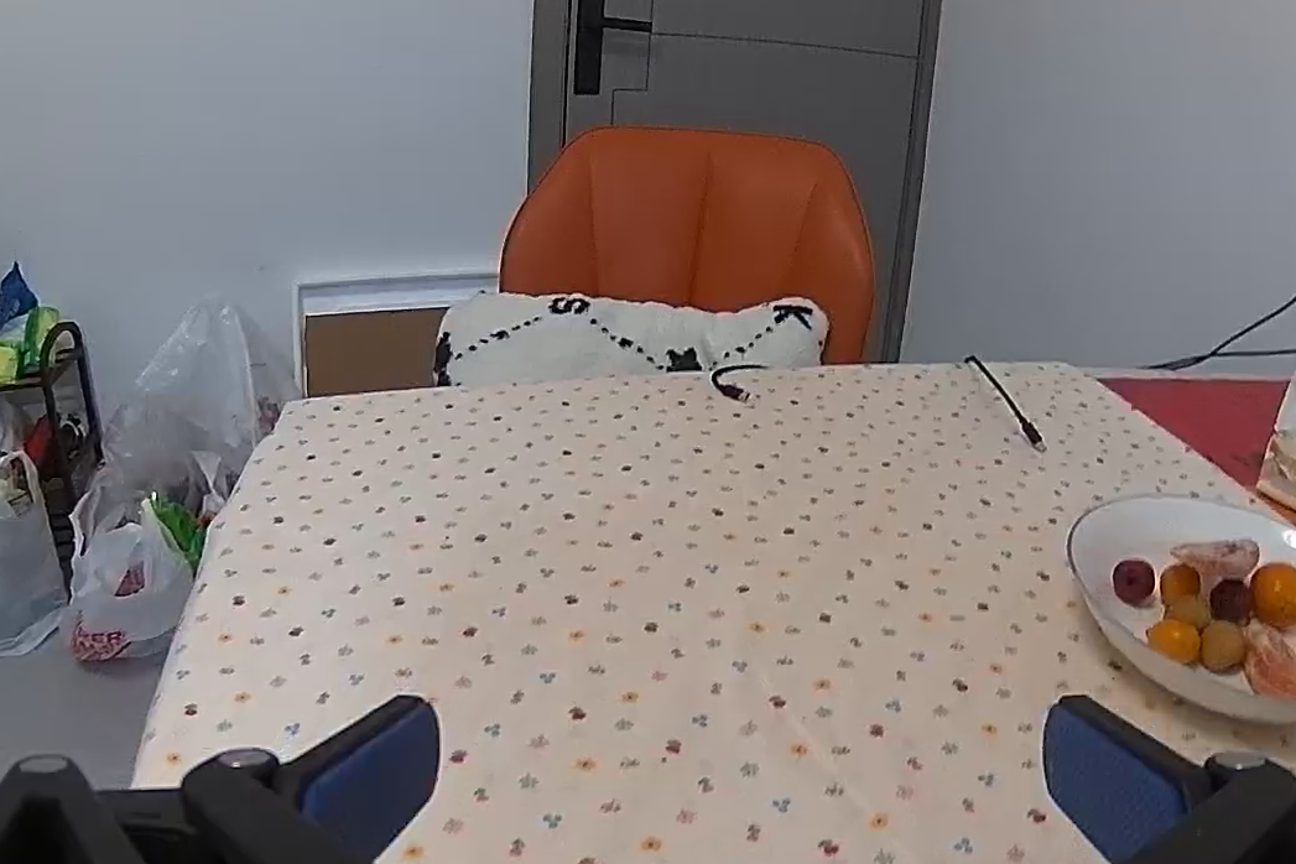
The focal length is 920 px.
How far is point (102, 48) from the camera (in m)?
1.357
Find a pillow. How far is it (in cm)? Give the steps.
Pixel: (496, 337)
Opposite edges: (439, 341), (827, 319)
Size in the image = √((827 − 439)² + (341 − 319)²) = 389 px
True size ≈ 47.7 cm
Distance = focal length × true size / size in the image = 920 × 47.7 / 389 = 112.8 cm
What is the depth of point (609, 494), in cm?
57.1
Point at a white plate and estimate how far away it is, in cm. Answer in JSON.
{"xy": [1136, 526], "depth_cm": 52.0}
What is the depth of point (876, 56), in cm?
189.9
